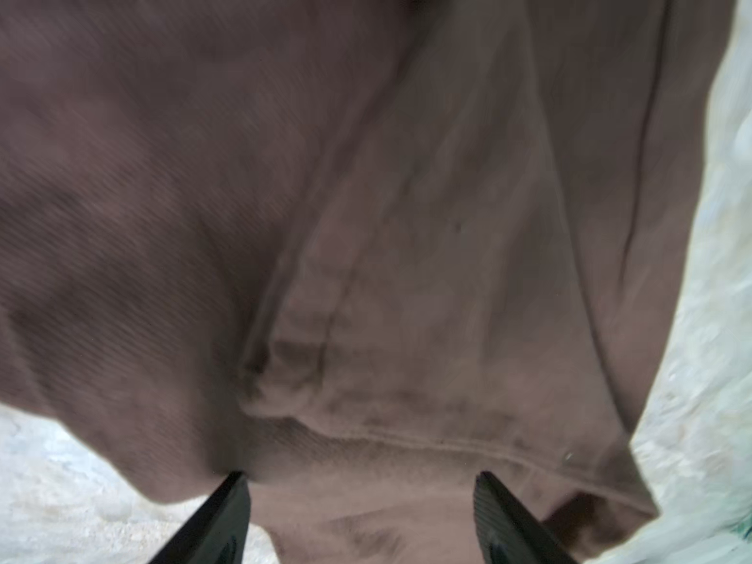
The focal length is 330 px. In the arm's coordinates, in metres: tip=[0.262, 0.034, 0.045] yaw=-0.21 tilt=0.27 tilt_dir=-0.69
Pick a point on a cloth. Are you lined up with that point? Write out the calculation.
Cloth: at (188, 221)
Going straight down, the gripper lands at: (333, 383)
Error right in the image ≈ -0.032 m
Error up in the image ≈ 0.066 m
Image right, in the arm's axes = (cos(yaw), sin(yaw)) = (cos(-0.21), sin(-0.21)) = (0.978, -0.208)
Image up, in the arm's axes = (-sin(yaw), cos(yaw)) = (0.208, 0.978)
Move = error right × image right + error up × image up = -0.032 × (0.978, -0.208) + 0.066 × (0.208, 0.978) = (-0.018, 0.071) m
New position = tip + move = (0.262, 0.034) + (-0.018, 0.071) = (0.244, 0.105) m
Length of the move = √((-0.018)² + 0.071²) = 0.073 m
Lined up (within 0.02 m)? 0.073 ≥ 0.02, so no
